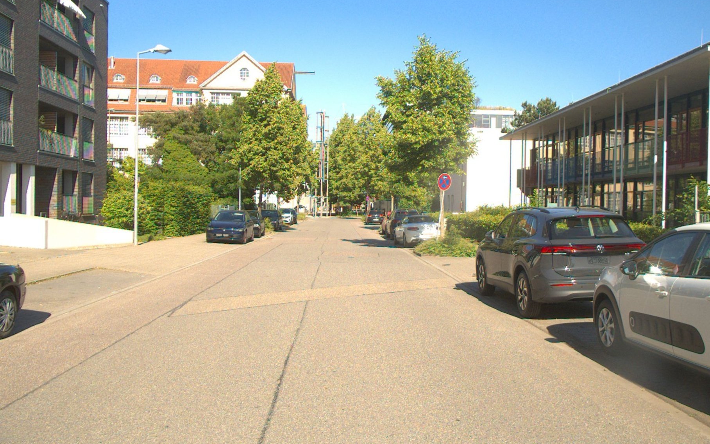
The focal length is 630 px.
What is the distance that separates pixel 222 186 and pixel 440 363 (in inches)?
1936

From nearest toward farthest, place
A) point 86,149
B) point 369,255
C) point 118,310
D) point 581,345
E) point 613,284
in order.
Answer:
point 613,284
point 581,345
point 118,310
point 369,255
point 86,149

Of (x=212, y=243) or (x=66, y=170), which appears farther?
(x=66, y=170)

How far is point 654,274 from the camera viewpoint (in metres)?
6.27

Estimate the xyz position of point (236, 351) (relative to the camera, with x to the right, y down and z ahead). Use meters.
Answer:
(-1.31, 1.36, 6.98)

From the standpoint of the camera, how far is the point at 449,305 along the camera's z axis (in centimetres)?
1089

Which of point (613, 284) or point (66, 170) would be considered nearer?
point (613, 284)

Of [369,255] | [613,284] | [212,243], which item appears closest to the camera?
[613,284]

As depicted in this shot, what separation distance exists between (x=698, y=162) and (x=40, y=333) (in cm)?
2377

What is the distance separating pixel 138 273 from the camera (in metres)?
15.5

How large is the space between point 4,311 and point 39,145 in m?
25.0

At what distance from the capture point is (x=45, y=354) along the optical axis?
694 cm

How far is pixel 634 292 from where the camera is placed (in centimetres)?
659

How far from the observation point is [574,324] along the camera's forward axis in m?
9.05

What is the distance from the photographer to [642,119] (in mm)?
37302

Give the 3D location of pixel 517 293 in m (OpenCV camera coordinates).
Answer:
(2.64, 1.10, 10.25)

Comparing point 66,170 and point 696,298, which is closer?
point 696,298

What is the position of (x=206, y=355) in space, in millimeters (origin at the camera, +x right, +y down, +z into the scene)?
(-1605, 1374, 6862)

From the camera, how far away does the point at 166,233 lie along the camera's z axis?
32.1 metres

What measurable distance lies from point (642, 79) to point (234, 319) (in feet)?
75.1

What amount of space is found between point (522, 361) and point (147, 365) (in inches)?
154

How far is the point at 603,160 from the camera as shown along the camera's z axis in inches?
1289

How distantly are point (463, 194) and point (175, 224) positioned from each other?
3368 centimetres
